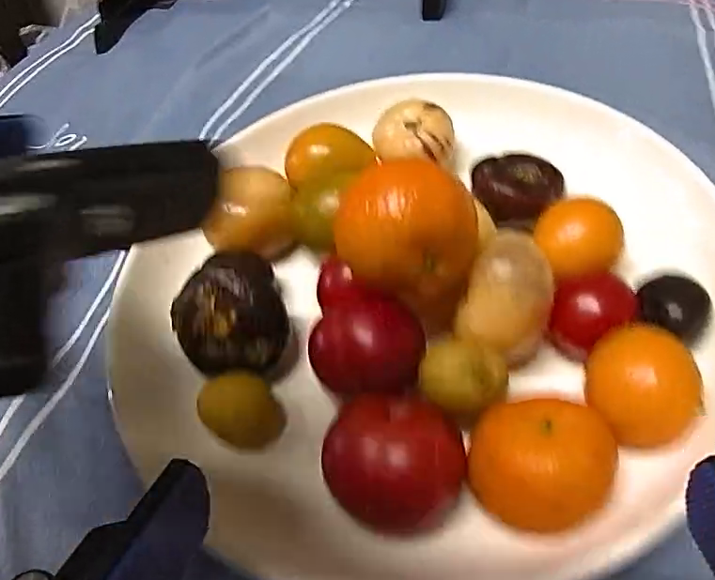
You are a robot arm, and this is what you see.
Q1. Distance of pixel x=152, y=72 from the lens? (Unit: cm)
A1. 42.9 cm.

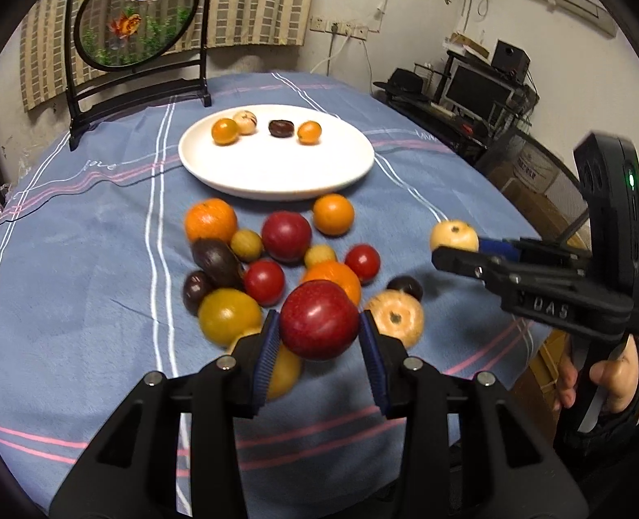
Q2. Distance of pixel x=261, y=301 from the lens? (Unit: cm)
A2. 17.2 cm.

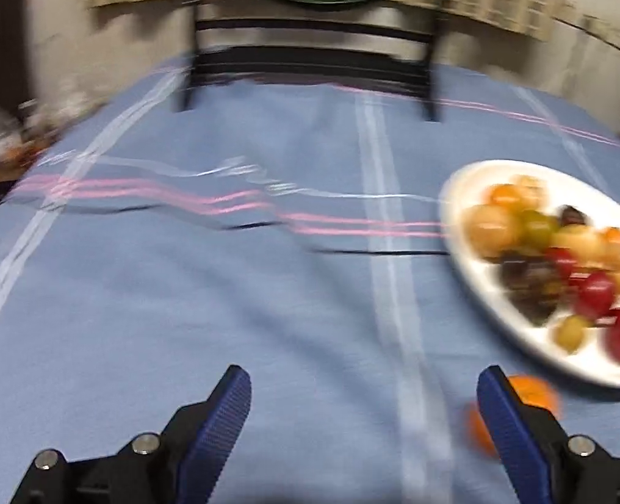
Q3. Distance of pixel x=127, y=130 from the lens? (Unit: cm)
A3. 38.3 cm.

